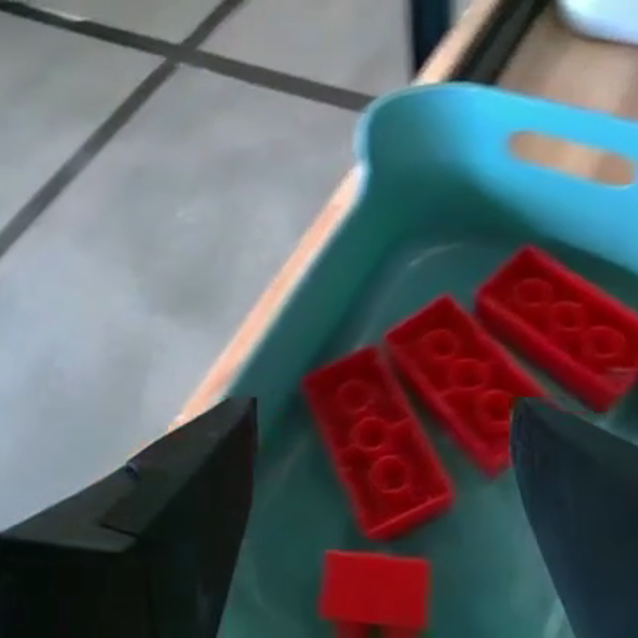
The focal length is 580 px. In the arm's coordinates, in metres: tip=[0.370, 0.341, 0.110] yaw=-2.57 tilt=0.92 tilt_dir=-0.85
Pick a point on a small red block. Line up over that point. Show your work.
Small red block: at (374, 587)
Spot straight below the gripper: (432, 541)
Gap right in the picture ≈ -0.016 m
Gap up in the picture ≈ -0.019 m
Picture right, in the arm's axes = (cos(yaw), sin(yaw)) = (cos(-2.57), sin(-2.57)) = (-0.841, -0.541)
Picture up, in the arm's axes = (-sin(yaw), cos(yaw)) = (0.541, -0.841)
Move = gap right * picture right + gap up * picture up = -0.016 * (-0.841, -0.541) + (-0.019) * (0.541, -0.841) = (0.003, 0.025) m
New position = tip + move = (0.370, 0.341) + (0.003, 0.025) = (0.373, 0.366) m
Distance to move = sqrt(0.003^2 + 0.025^2) = 0.025 m
Lined up before the move (within 0.02 m)? 0.025 >= 0.02, so no
